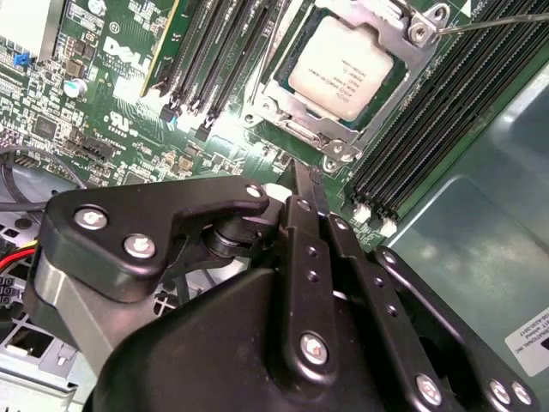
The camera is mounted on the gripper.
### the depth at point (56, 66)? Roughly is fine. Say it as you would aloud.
Eighteen centimetres

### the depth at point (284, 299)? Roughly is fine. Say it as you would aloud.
Seven centimetres

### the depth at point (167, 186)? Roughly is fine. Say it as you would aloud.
Nine centimetres

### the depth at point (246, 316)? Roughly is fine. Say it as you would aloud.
Seven centimetres

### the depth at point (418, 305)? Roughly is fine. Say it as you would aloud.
Ten centimetres

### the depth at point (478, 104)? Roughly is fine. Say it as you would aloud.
Eighteen centimetres

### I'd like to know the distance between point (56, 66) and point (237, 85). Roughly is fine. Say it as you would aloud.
Ten centimetres

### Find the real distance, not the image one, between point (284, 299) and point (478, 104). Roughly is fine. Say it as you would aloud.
Seventeen centimetres

